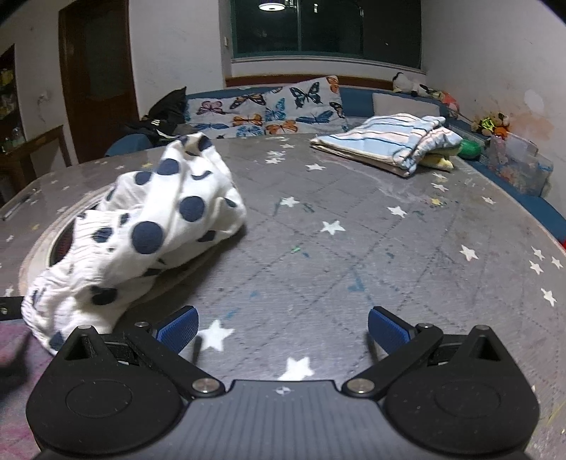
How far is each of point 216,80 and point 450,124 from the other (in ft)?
6.242

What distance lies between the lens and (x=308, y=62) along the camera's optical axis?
2.053 m

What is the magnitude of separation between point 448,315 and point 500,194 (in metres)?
0.326

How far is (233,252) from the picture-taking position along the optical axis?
228 mm

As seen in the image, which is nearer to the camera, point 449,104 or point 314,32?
point 449,104

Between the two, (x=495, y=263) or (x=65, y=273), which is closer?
(x=65, y=273)

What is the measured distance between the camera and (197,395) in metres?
0.053

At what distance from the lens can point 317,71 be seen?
6.883ft

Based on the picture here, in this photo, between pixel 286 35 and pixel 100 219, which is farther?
pixel 286 35

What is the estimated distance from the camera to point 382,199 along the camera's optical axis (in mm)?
300

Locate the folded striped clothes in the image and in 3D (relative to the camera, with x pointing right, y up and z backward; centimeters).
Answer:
[386,143], at (16.4, 16.1, -37.2)

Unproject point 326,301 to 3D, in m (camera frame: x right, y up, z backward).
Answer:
(0.031, -0.039, -0.182)

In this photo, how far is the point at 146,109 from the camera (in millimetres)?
1795

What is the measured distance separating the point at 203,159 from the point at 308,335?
0.194 m

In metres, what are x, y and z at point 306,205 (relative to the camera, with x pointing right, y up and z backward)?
(0.026, 0.045, -0.291)

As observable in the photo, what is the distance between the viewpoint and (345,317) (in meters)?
0.169

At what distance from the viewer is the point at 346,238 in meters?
0.240

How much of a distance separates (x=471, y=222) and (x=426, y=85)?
2802mm
